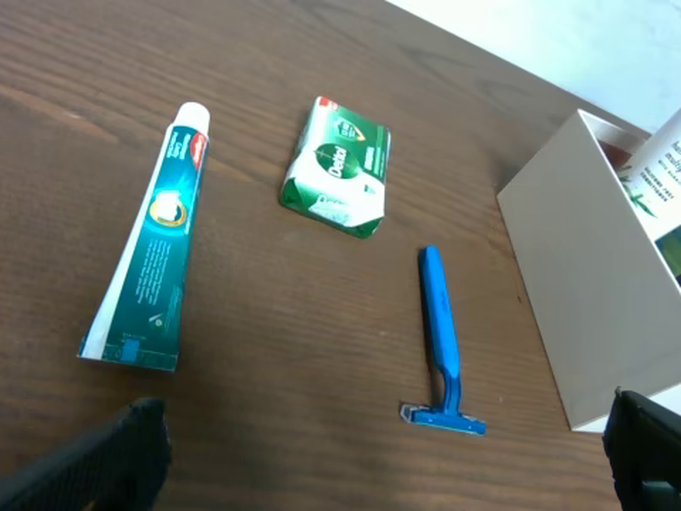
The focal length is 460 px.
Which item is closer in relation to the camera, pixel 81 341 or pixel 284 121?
pixel 81 341

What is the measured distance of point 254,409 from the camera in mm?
195

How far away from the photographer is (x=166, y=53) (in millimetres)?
308

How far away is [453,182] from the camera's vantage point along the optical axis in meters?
0.358

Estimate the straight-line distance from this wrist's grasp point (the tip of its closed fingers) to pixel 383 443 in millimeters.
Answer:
124

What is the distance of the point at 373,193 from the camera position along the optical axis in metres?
0.265

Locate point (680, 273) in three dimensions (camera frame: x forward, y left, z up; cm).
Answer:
(31.3, -24.7, -1.3)

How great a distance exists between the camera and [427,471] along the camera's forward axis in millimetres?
207

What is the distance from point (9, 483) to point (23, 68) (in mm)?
259

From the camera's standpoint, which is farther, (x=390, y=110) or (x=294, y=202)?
(x=390, y=110)

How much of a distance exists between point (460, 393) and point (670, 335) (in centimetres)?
10.5

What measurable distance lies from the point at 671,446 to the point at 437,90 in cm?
42.0

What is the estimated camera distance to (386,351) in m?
0.237

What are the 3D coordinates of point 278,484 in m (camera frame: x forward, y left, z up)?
(0.181, 0.024, -0.089)

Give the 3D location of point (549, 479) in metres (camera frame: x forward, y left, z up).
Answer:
(0.229, -0.109, -0.116)

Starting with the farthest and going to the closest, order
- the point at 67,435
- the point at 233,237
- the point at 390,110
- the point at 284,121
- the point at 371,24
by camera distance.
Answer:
the point at 371,24 > the point at 390,110 > the point at 284,121 > the point at 233,237 > the point at 67,435

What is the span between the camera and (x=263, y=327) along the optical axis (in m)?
0.219

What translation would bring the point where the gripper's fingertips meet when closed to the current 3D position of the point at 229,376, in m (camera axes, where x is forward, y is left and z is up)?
(0.104, 0.054, -0.017)

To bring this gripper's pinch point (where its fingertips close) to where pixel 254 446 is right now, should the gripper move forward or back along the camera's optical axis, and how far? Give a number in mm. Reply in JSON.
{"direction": "forward", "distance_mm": 91}

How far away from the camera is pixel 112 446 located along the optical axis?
80 mm

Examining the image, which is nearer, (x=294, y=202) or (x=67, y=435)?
(x=67, y=435)

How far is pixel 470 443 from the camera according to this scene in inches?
8.81

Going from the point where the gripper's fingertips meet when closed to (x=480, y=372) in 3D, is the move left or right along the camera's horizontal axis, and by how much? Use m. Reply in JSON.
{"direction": "right", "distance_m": 0.072}

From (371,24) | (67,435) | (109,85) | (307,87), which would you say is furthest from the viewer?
(371,24)

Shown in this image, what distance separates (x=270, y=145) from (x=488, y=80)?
1.082 feet

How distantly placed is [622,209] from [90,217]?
275mm

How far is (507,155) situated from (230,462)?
0.358m
